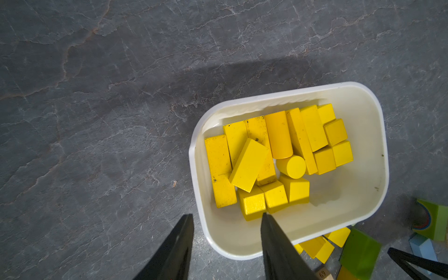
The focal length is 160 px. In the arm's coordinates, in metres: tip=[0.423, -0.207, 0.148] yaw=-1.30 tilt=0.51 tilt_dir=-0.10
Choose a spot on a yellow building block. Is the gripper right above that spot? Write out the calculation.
Yellow building block: pixel (248, 166)
Going straight down, the gripper lands at: (208, 175)
Error right in the picture ≈ 0.050 m
Error up in the picture ≈ 0.014 m
Picture right, in the arm's axes = (cos(yaw), sin(yaw)) = (cos(-1.30), sin(-1.30)) = (0.267, -0.964)
Picture up, in the arm's axes = (-sin(yaw), cos(yaw)) = (0.964, 0.267)
Move = error right × picture right + error up × picture up = 0.050 × (0.267, -0.964) + 0.014 × (0.964, 0.267) = (0.027, -0.044) m
New position = tip + move = (0.423, -0.207) + (0.027, -0.044) = (0.450, -0.251) m
Distance to move = √(0.027² + (-0.044)²) = 0.052 m
Lined up (within 0.02 m)? 0.052 ≥ 0.02, so no
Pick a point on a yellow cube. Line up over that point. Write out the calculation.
Yellow cube: pixel (324, 156)
Going straight down, the gripper lands at: (208, 175)
Error right in the picture ≈ 0.161 m
Error up in the picture ≈ 0.023 m
Picture right, in the arm's axes = (cos(yaw), sin(yaw)) = (cos(-1.30), sin(-1.30)) = (0.267, -0.964)
Picture up, in the arm's axes = (-sin(yaw), cos(yaw)) = (0.964, 0.267)
Move = error right × picture right + error up × picture up = 0.161 × (0.267, -0.964) + 0.023 × (0.964, 0.267) = (0.065, -0.149) m
New position = tip + move = (0.423, -0.207) + (0.065, -0.149) = (0.488, -0.356) m
Distance to move = √(0.065² + (-0.149)²) = 0.163 m
Lined up before moving (within 0.02 m)? 0.163 ≥ 0.02, so no
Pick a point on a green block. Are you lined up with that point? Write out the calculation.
Green block: pixel (361, 248)
Going straight down, the gripper lands at: (208, 175)
Error right in the picture ≈ 0.241 m
Error up in the picture ≈ -0.118 m
Picture right, in the arm's axes = (cos(yaw), sin(yaw)) = (cos(-1.30), sin(-1.30)) = (0.267, -0.964)
Picture up, in the arm's axes = (-sin(yaw), cos(yaw)) = (0.964, 0.267)
Move = error right × picture right + error up × picture up = 0.241 × (0.267, -0.964) + (-0.118) × (0.964, 0.267) = (-0.049, -0.264) m
New position = tip + move = (0.423, -0.207) + (-0.049, -0.264) = (0.374, -0.471) m
Distance to move = √((-0.049)² + (-0.264)²) = 0.269 m
Lined up (within 0.02 m)? 0.269 ≥ 0.02, so no
